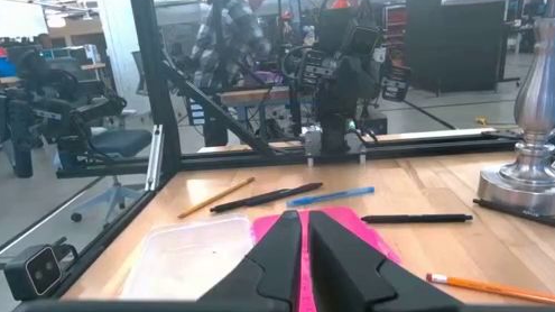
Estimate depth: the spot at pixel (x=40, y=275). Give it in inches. About 15.2 inches.
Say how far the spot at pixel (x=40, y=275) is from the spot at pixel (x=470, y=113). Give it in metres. About 4.228 metres.
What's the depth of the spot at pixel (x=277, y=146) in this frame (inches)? About 33.0 inches.
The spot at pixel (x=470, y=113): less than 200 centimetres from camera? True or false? False.
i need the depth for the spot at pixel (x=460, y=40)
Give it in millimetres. About 4700 millimetres.
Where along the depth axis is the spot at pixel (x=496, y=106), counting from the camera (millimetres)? About 4119 millimetres.
